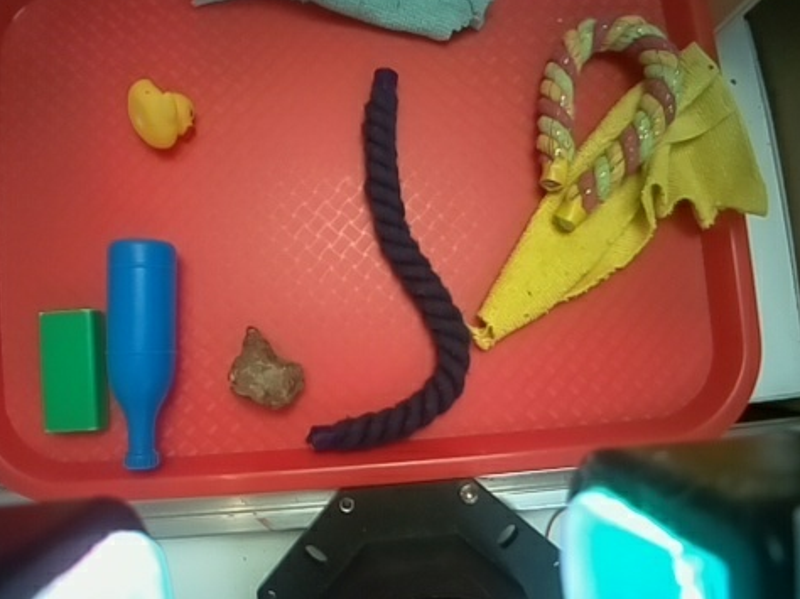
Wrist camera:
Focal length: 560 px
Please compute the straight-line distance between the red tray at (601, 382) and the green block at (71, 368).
26 cm
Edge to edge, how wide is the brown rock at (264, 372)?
3 cm
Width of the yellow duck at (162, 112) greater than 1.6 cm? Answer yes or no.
yes
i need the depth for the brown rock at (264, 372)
25 cm
